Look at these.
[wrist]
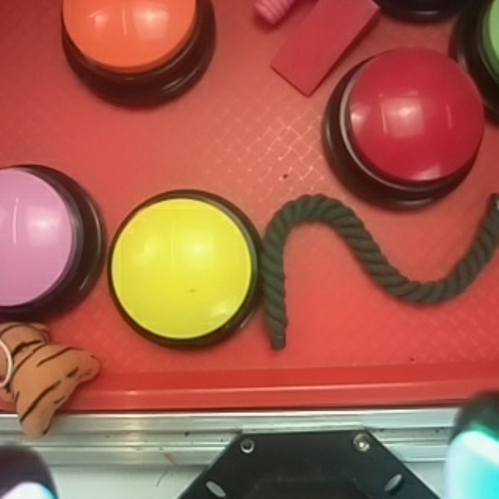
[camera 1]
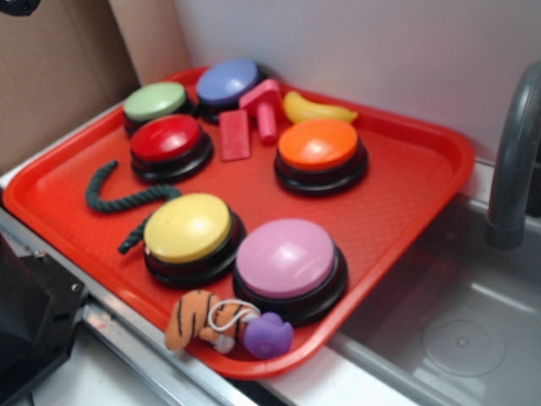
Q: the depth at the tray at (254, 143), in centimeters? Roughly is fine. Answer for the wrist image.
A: 30 centimeters
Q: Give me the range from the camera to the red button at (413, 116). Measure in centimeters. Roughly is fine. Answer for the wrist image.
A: 26 centimeters
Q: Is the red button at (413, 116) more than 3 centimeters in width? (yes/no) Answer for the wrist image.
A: yes
